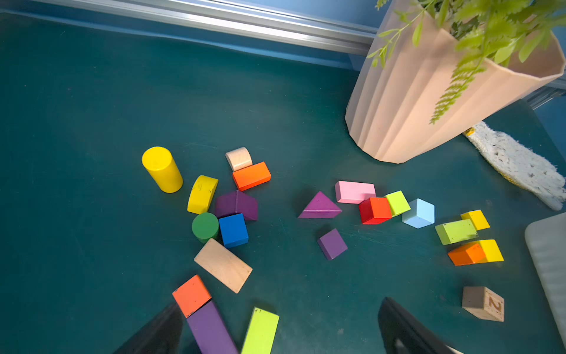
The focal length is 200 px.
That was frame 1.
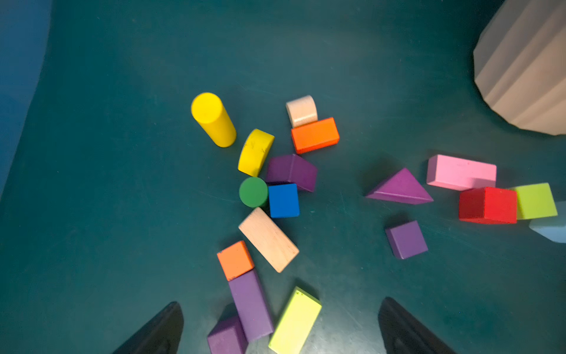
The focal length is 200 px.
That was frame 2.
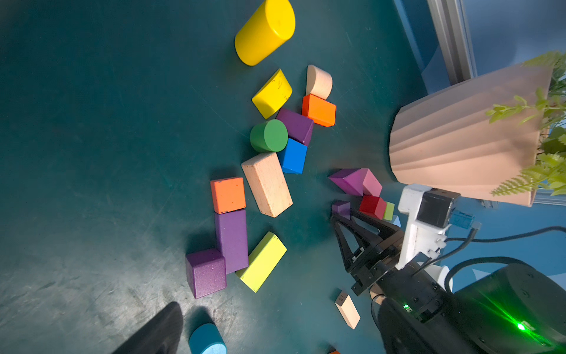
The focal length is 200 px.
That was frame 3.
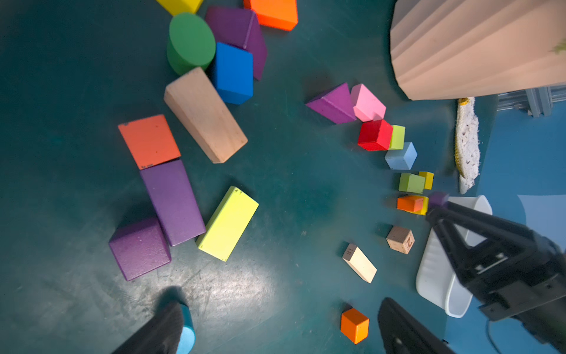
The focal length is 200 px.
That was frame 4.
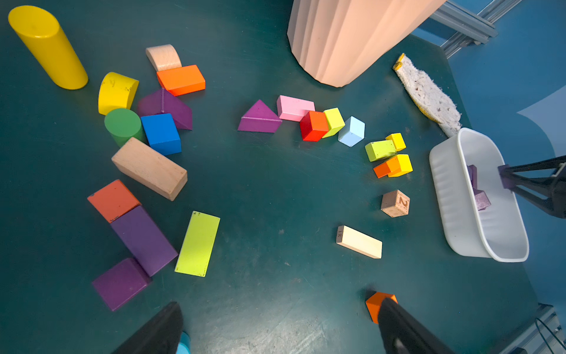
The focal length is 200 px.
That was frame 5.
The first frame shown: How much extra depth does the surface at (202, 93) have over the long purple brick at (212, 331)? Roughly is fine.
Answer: 13 cm
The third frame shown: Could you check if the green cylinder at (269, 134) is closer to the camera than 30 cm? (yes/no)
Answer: yes
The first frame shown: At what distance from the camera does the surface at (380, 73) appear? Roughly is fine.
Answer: 25 cm
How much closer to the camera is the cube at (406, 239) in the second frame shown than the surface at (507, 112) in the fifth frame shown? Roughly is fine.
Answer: 31 cm
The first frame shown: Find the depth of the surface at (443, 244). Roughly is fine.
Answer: 31 cm
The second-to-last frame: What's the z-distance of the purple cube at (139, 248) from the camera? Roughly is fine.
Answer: 13 cm
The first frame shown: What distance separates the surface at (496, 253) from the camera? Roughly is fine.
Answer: 29 cm
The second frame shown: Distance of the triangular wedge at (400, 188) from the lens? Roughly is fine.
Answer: 20 cm
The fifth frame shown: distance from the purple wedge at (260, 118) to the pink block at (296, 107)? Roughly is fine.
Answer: 7 cm
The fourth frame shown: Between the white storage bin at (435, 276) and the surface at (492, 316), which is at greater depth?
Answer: the white storage bin at (435, 276)
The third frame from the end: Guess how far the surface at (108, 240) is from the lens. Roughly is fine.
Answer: 16 cm
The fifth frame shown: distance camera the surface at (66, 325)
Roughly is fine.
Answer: 17 cm
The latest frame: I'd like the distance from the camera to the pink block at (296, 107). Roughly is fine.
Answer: 30 cm
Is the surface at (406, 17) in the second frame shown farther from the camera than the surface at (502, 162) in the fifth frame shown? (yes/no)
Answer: no
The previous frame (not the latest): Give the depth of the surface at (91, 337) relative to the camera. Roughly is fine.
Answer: 15 cm
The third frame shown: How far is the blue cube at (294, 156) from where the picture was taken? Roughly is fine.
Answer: 22 cm
